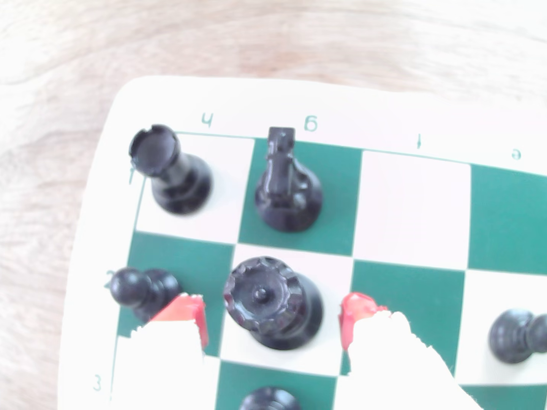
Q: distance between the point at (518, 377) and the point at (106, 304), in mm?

143

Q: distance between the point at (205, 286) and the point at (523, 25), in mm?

170

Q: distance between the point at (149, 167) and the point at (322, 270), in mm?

62

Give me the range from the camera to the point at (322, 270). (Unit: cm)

14.6

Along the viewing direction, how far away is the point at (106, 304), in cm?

15.0

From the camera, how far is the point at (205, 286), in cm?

14.9

